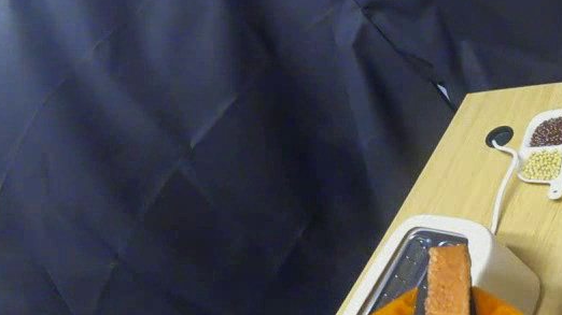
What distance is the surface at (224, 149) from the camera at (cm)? ~89.0cm
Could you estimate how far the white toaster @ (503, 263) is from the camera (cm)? ~24.5cm
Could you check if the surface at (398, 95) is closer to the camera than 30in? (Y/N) N
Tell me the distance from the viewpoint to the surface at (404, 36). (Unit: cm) ~88.3cm
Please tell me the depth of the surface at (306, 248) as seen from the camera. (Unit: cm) ~96.0cm
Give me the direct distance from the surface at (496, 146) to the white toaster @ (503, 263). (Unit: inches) ~13.7in
